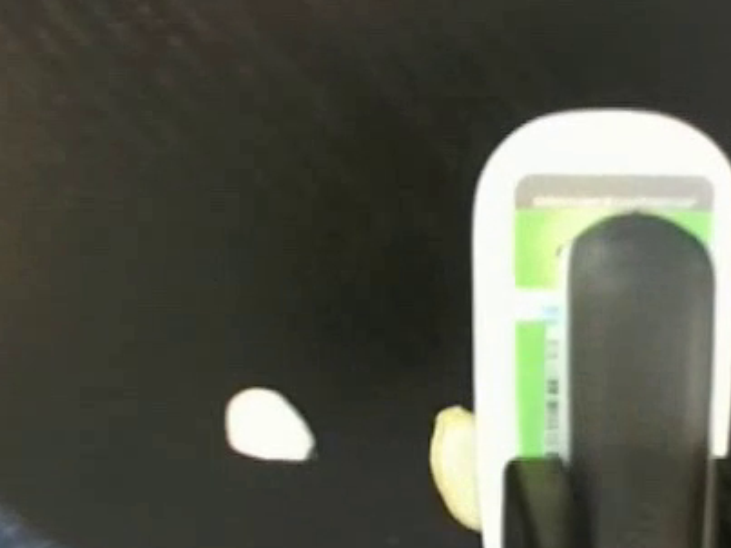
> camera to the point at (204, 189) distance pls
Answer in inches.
That's 8.9 in.
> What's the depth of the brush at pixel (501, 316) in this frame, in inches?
It's 6.9 in away.
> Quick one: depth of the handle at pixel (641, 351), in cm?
It's 16.2 cm away.
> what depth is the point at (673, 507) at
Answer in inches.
Roughly 6.5 in.
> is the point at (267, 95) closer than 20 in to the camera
yes
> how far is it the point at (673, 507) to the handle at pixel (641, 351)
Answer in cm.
I get 2.1 cm.
